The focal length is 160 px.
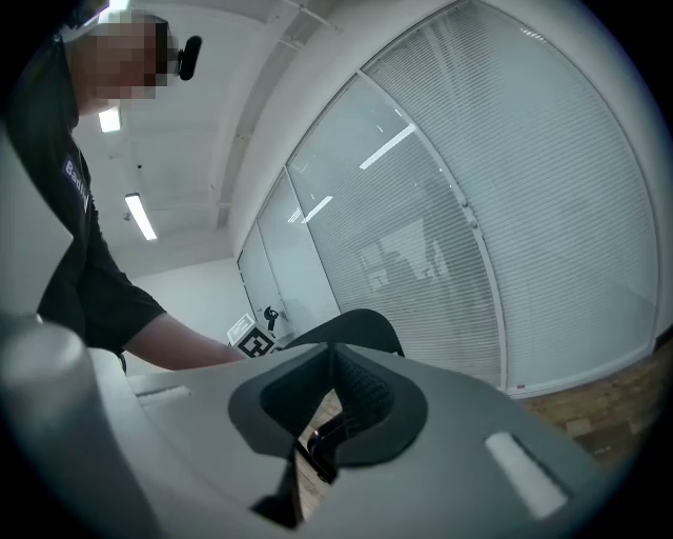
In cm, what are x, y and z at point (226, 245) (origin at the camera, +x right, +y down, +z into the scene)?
(-256.7, -49.3, 328.5)

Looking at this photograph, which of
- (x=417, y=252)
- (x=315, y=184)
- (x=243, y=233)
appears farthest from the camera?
(x=243, y=233)

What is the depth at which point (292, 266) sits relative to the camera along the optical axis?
186.8 cm

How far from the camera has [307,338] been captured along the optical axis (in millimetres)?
399

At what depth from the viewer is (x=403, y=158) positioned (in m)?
0.823

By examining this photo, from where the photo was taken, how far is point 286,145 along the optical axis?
1465 millimetres

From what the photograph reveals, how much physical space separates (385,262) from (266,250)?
181.5 cm

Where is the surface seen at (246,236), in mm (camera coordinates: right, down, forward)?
(-1601, -545, 2600)

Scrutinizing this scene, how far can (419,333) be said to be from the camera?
995 mm

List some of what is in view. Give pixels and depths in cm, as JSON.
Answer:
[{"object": "backrest", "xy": [363, 322], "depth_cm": 48.9}]

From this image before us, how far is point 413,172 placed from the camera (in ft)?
2.654

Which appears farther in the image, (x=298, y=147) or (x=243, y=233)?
(x=243, y=233)

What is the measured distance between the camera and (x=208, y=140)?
1571 mm

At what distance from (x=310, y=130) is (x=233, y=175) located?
1.939m

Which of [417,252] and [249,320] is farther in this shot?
[417,252]

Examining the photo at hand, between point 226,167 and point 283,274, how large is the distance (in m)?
2.123

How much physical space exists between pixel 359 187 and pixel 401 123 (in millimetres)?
520

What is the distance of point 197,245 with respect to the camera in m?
2.893
